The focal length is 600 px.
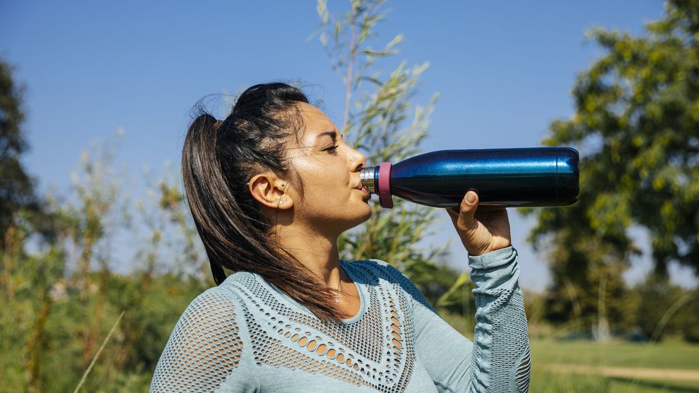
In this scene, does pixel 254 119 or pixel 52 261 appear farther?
pixel 52 261

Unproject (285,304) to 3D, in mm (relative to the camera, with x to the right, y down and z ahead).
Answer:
(-180, 303, 1675)

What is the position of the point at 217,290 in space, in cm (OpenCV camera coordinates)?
(-35, 25, 161)

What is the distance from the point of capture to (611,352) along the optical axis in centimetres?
1396

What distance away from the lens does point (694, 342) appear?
35.9 metres

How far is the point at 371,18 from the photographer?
3.47 metres

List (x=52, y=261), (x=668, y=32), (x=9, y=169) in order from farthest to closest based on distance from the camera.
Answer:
(x=9, y=169), (x=668, y=32), (x=52, y=261)

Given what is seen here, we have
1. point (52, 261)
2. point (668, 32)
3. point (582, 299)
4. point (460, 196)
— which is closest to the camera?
point (460, 196)

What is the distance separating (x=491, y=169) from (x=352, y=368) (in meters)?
0.69

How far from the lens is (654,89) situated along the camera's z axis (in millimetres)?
15161

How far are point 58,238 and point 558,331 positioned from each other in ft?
16.5

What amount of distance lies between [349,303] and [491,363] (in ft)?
1.52

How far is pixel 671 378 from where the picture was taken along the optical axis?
16.1m

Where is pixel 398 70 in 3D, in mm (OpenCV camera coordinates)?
(283, -729, 3466)

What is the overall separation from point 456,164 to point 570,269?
1949 cm

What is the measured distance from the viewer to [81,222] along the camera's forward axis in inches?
220

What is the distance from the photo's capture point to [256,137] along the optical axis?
1.85 metres

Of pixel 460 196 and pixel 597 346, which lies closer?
pixel 460 196

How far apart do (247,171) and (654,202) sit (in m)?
15.2

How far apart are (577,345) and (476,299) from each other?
28.6 feet

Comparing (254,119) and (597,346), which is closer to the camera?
(254,119)

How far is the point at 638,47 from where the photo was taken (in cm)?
1545

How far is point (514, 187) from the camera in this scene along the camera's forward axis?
1723 mm
